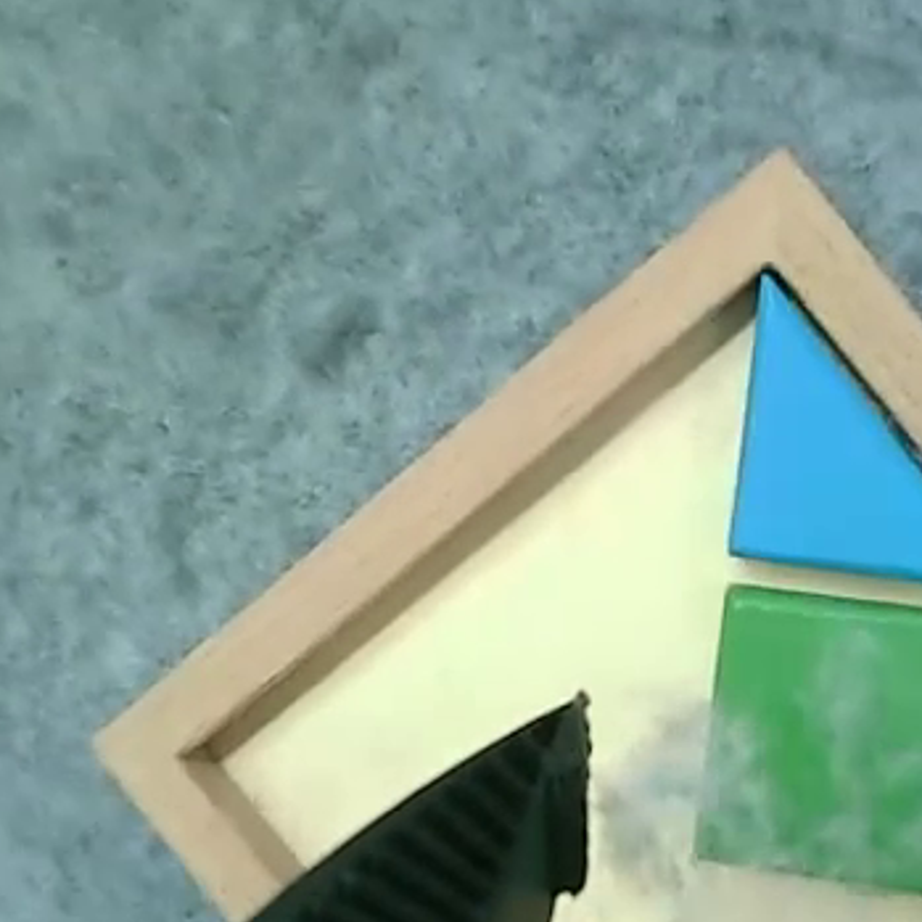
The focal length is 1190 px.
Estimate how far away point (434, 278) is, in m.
0.156
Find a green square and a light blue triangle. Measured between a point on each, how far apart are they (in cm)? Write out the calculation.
Green square: pixel (841, 775), depth ≈ 14.2 cm
Light blue triangle: pixel (836, 497), depth ≈ 14.2 cm
Offset across the image ≈ 3.3 cm
Depth offset = 14.2 - 14.2 = 0.0 cm
Total distance = √(offset across the image² + depth offset²) = √(3.3² + 0.0²) = 3.3 cm
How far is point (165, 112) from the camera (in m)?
0.159
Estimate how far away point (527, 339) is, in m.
0.155
